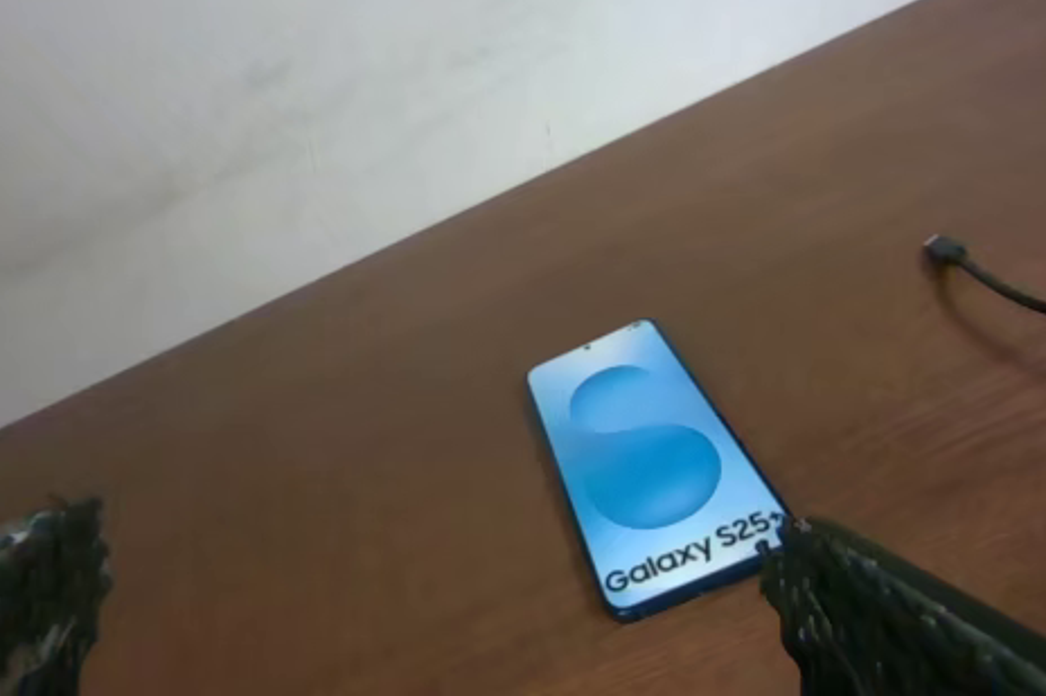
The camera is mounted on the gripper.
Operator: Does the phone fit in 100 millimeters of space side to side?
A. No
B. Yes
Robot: B.
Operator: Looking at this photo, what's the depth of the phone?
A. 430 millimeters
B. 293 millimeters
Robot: B.
